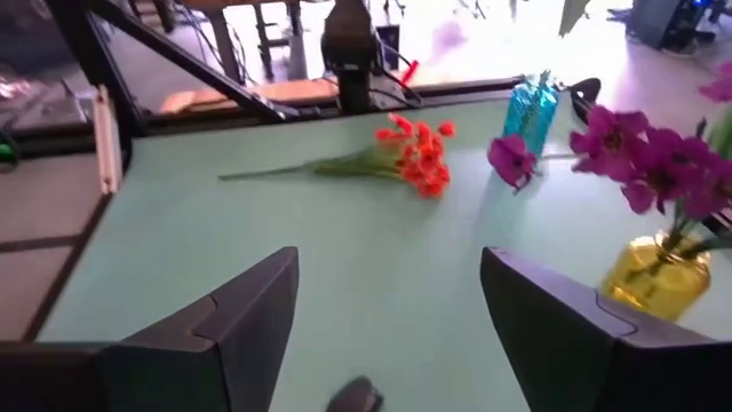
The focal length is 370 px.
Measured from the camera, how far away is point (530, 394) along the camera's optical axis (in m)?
0.09

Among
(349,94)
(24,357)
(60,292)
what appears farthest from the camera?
(349,94)

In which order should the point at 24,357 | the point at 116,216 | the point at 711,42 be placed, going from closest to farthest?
the point at 24,357 < the point at 116,216 < the point at 711,42

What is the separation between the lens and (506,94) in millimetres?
669

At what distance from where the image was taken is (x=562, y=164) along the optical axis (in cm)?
52.7

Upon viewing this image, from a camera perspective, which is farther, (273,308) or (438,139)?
(438,139)

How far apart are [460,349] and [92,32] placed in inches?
22.99

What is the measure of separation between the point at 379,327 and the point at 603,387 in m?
0.30

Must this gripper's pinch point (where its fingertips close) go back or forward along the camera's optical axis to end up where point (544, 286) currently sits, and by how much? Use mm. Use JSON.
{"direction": "back", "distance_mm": 29}

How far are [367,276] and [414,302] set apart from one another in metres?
0.06

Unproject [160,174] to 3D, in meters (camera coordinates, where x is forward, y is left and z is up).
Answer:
(0.536, 0.296, 0.042)

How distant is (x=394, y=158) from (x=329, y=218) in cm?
12.1

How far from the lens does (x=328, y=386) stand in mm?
312

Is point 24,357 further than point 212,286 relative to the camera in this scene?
No

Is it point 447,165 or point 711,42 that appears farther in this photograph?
point 711,42

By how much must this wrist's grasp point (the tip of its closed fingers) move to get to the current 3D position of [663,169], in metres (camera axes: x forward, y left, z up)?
(0.046, -0.115, 0.033)

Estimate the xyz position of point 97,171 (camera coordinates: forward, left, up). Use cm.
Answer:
(54.7, 39.6, 4.8)

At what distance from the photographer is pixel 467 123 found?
24.12 inches

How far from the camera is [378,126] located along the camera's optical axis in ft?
2.00

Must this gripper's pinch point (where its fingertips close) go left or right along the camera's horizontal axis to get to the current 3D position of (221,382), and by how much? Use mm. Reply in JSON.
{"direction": "left", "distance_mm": 33}

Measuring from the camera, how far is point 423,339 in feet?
1.12

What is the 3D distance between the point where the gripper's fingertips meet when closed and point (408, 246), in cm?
31.8

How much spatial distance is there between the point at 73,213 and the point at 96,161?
11.8 cm

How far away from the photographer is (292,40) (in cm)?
297.9

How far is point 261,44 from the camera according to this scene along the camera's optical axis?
286.3 cm

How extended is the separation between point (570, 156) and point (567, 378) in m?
0.55

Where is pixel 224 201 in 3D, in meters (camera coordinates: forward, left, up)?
(0.489, 0.184, 0.002)
